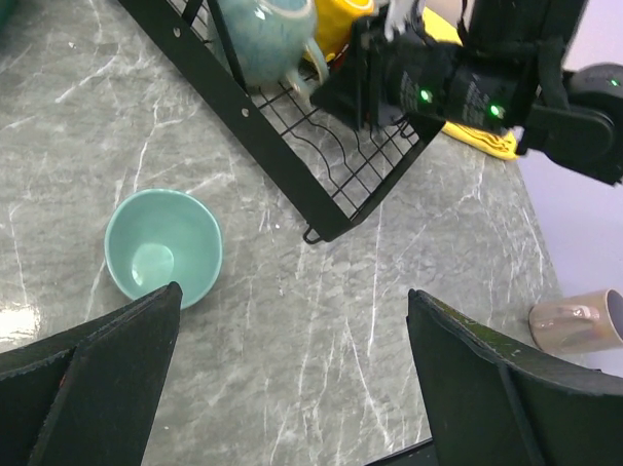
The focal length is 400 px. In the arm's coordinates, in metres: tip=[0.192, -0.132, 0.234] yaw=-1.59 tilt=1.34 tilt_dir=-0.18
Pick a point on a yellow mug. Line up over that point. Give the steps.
Yellow mug: pixel (336, 14)
Going straight down, the gripper lands at: (143, 362)
Gap right in the picture ≈ 0.118 m
Gap up in the picture ≈ 0.378 m
Picture right, in the arm's axes = (cos(yaw), sin(yaw)) = (cos(-1.59), sin(-1.59)) = (-0.019, -1.000)
Picture up, in the arm's axes = (-sin(yaw), cos(yaw)) = (1.000, -0.019)
Move = gap right × picture right + gap up × picture up = 0.118 × (-0.019, -1.000) + 0.378 × (1.000, -0.019) = (0.376, -0.125) m
New position = tip + move = (0.192, -0.132) + (0.376, -0.125) = (0.568, -0.257) m
Length of the move = √(0.376² + (-0.125)²) = 0.396 m
Lined up to begin with (within 0.02 m)? 0.396 ≥ 0.02, so no
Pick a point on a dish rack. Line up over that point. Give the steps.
Dish rack: pixel (336, 171)
Going straight down, the gripper lands at: (143, 362)
Gap right in the picture ≈ 0.190 m
Gap up in the picture ≈ 0.250 m
Picture right, in the arm's axes = (cos(yaw), sin(yaw)) = (cos(-1.59), sin(-1.59)) = (-0.019, -1.000)
Picture up, in the arm's axes = (-sin(yaw), cos(yaw)) = (1.000, -0.019)
Move = gap right × picture right + gap up × picture up = 0.190 × (-0.019, -1.000) + 0.250 × (1.000, -0.019) = (0.246, -0.195) m
New position = tip + move = (0.192, -0.132) + (0.246, -0.195) = (0.438, -0.327) m
Length of the move = √(0.246² + (-0.195)²) = 0.314 m
Lined up to begin with (within 0.02 m)? 0.314 ≥ 0.02, so no
